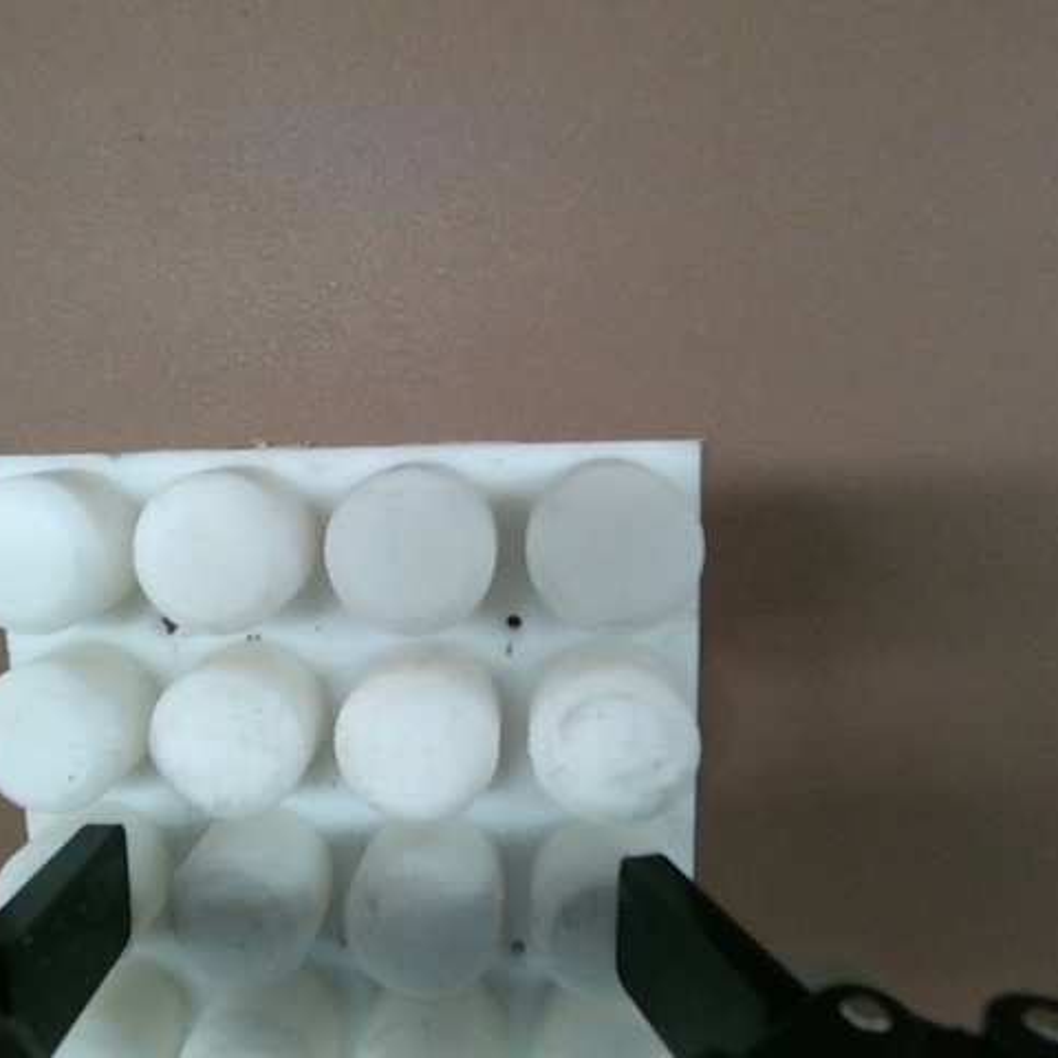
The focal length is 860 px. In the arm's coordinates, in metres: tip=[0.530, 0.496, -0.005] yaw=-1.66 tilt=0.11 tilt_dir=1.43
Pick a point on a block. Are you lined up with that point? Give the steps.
Block: pixel (373, 693)
Spot straight below the gripper: (388, 842)
Gap right in the picture ≈ 0.003 m
Gap up in the picture ≈ 0.037 m
Picture right, in the arm's axes = (cos(yaw), sin(yaw)) = (cos(-1.66), sin(-1.66)) = (-0.089, -0.996)
Picture up, in the arm's axes = (-sin(yaw), cos(yaw)) = (0.996, -0.089)
Move = gap right · picture right + gap up · picture up = 0.003 · (-0.089, -0.996) + 0.037 · (0.996, -0.089) = (0.037, -0.006) m
Goal = tip + move = (0.530, 0.496) + (0.037, -0.006) = (0.567, 0.490) m
Length of the move = √(0.037² + (-0.006)²) = 0.037 m
Lined up (within 0.02 m)? 0.037 ≥ 0.02, so no
